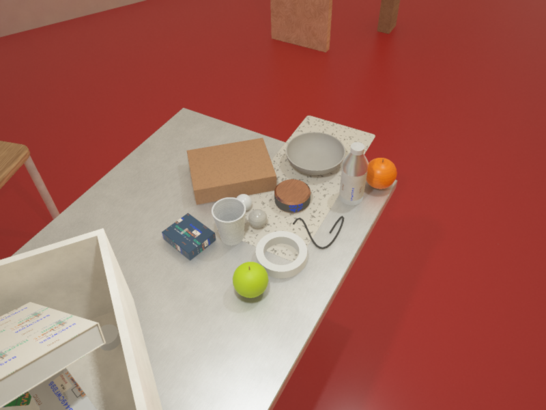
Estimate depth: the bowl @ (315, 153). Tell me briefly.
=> 49.7 inches from the camera.
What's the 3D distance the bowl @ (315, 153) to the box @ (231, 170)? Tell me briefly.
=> About 9.5 inches.
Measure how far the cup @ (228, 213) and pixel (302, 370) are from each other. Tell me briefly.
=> approx 27.2 inches
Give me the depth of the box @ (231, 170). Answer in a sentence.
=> That's 45.6 inches.
